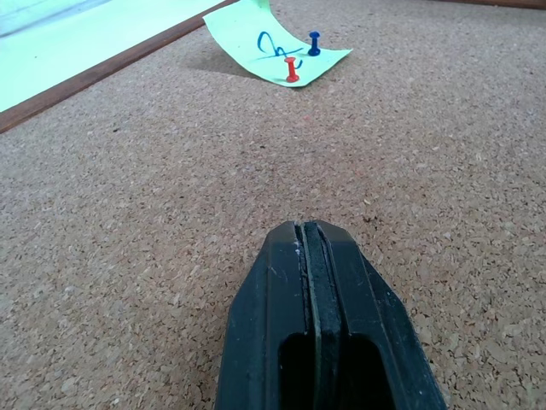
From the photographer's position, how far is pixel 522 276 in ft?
0.32

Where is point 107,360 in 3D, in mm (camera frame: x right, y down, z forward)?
(-45, 42, 92)

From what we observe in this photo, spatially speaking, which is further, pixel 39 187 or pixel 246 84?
pixel 246 84

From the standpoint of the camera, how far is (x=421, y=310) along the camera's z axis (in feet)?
0.31

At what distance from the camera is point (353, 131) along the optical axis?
152mm

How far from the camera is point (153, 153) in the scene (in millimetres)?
154

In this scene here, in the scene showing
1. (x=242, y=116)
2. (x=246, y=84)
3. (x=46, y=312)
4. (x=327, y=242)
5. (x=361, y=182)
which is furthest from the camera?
(x=246, y=84)

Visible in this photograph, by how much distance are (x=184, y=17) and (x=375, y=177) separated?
0.809ft

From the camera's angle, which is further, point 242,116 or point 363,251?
point 242,116

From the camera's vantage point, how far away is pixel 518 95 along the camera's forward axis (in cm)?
16.2

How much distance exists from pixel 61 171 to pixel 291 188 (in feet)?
0.34

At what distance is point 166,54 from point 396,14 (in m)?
0.17

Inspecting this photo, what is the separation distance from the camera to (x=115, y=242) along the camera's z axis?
4.74 inches

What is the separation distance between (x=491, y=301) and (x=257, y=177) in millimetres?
89

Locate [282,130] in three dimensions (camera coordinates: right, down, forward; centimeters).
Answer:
(0.5, -3.5, 15.8)

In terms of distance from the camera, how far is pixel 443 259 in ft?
0.34

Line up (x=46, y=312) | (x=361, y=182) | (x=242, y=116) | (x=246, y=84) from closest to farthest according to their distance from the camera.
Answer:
(x=46, y=312), (x=361, y=182), (x=242, y=116), (x=246, y=84)

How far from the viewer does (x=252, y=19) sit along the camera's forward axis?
21.1 cm

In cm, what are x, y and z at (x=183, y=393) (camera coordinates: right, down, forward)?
(-2.2, 4.7, 8.4)

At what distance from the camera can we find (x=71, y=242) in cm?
12.2

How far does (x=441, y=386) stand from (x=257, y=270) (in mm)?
53

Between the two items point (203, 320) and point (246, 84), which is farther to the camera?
point (246, 84)
